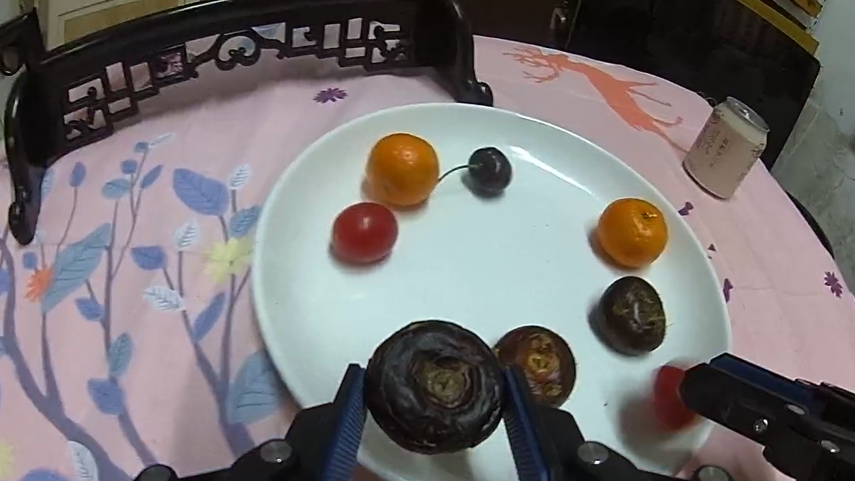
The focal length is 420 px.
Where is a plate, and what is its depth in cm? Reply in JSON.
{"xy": [490, 267], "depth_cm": 22.2}
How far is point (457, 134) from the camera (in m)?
0.269
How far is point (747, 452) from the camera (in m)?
0.178
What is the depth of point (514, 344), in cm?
16.8
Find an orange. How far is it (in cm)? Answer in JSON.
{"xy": [633, 234], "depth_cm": 22.0}
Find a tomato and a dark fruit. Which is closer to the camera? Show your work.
Tomato: pixel (366, 228), depth ≈ 19.1 cm
Dark fruit: pixel (433, 389), depth ≈ 10.8 cm
Compare the depths: 10.8 < 19.1
Closer to the camera: dark fruit
